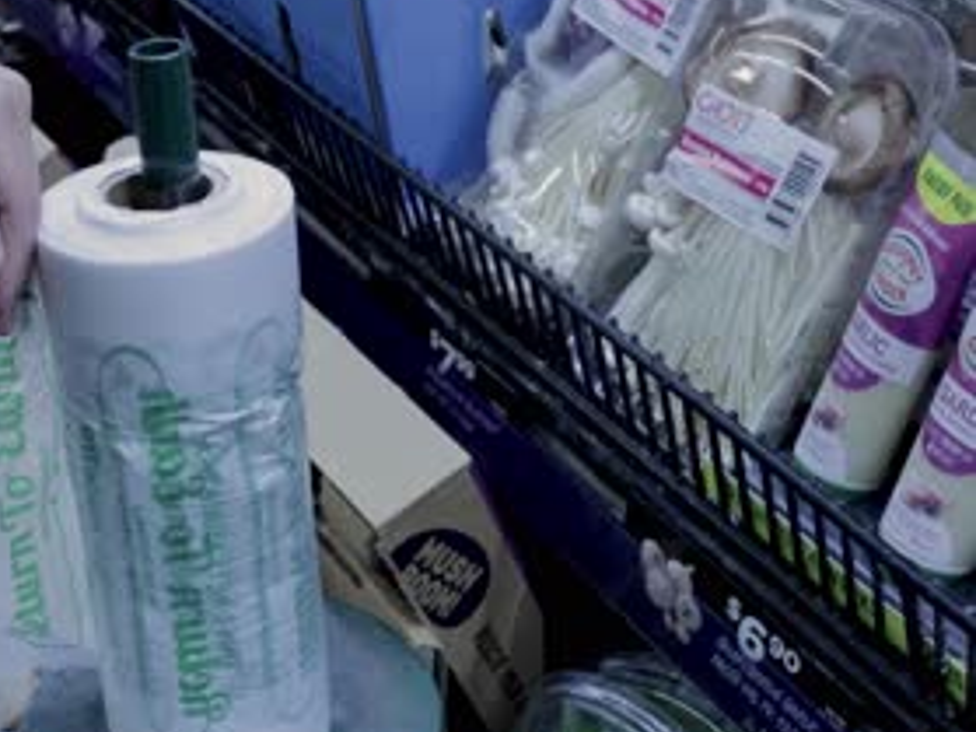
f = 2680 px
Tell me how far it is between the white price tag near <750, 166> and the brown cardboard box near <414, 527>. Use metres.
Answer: around 0.27 meters
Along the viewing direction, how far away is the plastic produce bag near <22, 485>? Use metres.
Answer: around 1.25 meters
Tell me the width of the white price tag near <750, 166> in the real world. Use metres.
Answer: around 0.07 meters
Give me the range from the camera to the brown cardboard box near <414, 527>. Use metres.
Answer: around 1.43 meters
